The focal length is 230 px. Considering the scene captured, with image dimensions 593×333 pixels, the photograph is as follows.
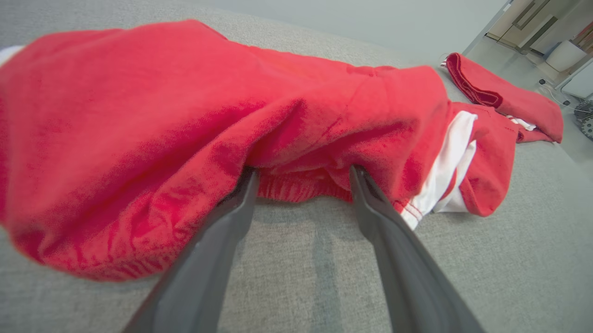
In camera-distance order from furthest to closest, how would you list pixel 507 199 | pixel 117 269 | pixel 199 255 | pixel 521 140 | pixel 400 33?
pixel 400 33
pixel 521 140
pixel 507 199
pixel 117 269
pixel 199 255

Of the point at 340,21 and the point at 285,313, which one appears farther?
the point at 340,21

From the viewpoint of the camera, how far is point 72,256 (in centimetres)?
7.9

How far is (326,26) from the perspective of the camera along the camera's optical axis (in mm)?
563

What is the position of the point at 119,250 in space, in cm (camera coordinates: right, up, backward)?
(-6.5, -3.4, -8.0)

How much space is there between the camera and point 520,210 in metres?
0.195

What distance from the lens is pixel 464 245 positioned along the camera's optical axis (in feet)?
0.494

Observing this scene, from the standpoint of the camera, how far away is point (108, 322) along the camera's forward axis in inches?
3.05

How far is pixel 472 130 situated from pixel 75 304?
203 mm

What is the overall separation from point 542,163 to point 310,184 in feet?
1.123

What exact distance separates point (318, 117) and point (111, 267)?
0.312 ft

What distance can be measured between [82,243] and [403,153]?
12.9 centimetres

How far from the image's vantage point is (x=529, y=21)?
262.8 cm

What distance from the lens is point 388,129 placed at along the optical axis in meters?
0.087

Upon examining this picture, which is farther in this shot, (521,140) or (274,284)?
(521,140)

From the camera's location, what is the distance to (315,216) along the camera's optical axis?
0.125 meters

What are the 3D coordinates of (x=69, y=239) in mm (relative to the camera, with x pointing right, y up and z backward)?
(-84, -30, -79)

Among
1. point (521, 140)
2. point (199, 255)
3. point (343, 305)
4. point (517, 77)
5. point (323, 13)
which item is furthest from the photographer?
point (517, 77)

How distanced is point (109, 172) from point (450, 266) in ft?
0.606

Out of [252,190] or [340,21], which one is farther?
[340,21]

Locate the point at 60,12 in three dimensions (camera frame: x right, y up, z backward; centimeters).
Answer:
(-18.4, 11.5, -16.3)

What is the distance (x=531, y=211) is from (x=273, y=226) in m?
0.249

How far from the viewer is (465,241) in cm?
15.2
